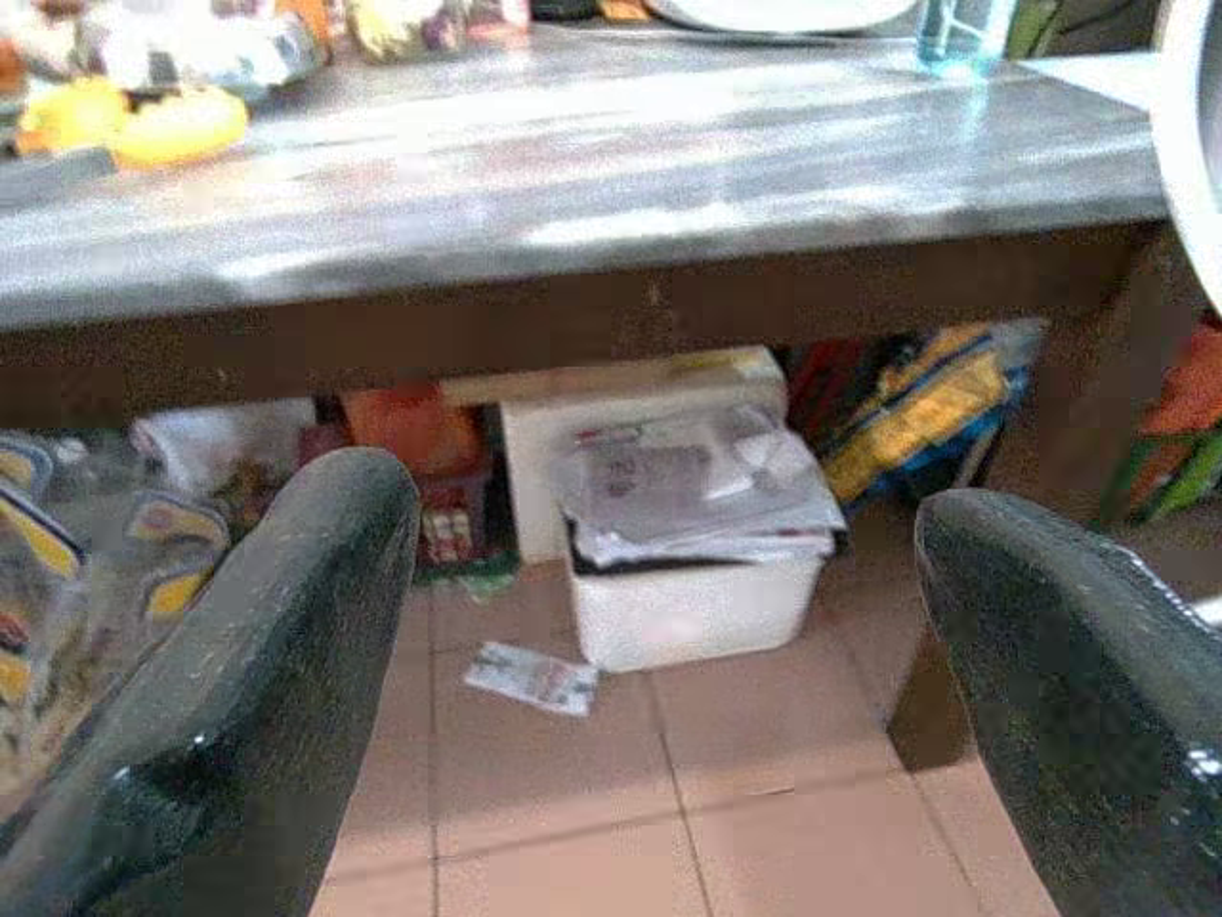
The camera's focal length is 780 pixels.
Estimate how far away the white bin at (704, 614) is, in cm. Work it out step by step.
Physical size ~ 28.7 cm
Edge pixels: (576, 611), (805, 617)
Size in pixels = sqrt((805 - 576)**2 + (617 - 611)**2) = 229 px
Depth = focal length * physical size / size in pixels = 780 * 28.7 / 229 = 97.8 cm
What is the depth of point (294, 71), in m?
0.53
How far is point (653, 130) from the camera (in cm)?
45.4
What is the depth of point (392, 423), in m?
0.98
